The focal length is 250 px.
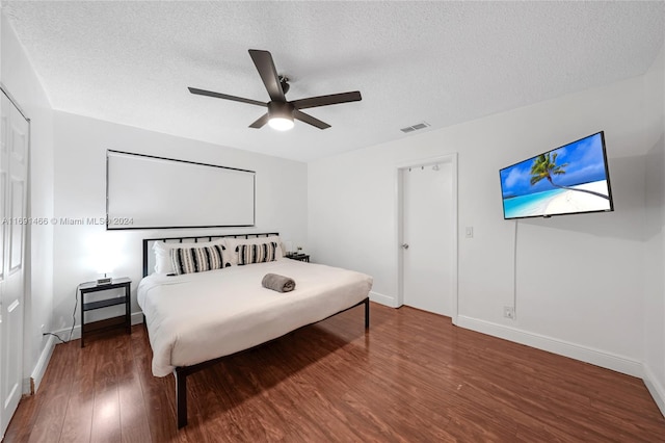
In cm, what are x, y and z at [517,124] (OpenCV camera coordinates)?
(205, -108, 274)

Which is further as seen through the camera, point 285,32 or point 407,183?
point 407,183

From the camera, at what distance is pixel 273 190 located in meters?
4.73

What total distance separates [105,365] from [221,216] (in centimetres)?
225

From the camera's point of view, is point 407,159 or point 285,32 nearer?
point 285,32

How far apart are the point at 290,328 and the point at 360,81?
7.54 ft

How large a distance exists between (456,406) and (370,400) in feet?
2.07

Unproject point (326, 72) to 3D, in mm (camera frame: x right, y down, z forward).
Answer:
(-47, -1230, 2045)

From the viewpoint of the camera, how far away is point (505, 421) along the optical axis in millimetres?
1688

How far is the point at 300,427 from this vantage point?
5.35 feet

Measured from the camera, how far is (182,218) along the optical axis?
3637 millimetres

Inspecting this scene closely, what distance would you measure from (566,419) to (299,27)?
3180mm

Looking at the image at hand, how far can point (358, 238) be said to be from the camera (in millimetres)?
4359

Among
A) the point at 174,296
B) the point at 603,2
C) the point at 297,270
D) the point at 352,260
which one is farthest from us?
the point at 352,260

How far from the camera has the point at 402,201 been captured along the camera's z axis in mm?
3898

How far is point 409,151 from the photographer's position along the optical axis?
367 cm

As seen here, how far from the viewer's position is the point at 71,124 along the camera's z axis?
2834 millimetres

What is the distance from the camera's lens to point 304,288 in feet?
8.24

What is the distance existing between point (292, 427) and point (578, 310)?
2814 mm

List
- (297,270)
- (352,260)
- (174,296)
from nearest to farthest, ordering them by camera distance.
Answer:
1. (174,296)
2. (297,270)
3. (352,260)

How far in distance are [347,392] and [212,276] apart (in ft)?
6.58

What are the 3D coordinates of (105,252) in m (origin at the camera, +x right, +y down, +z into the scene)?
(-2.79, 0.38, 3.04)

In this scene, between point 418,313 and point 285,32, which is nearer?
point 285,32
